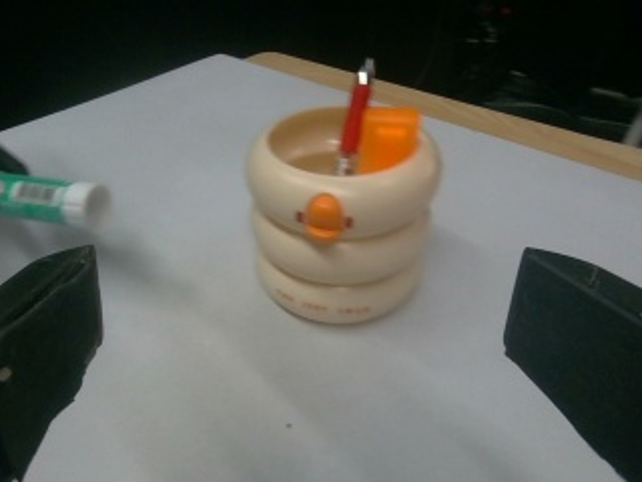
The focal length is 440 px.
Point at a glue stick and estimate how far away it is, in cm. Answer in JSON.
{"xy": [47, 199], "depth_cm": 23.5}
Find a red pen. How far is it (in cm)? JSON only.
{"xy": [360, 93], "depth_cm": 24.3}
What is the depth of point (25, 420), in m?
0.064
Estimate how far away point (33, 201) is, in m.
0.237
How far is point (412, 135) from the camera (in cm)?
20.3
